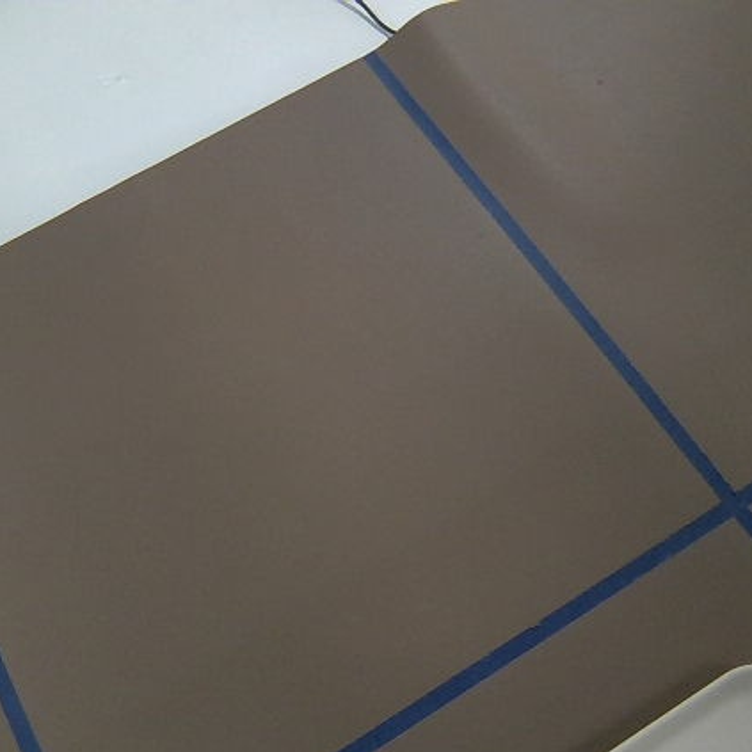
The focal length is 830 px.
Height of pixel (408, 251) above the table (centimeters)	0.0
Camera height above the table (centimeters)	46.4
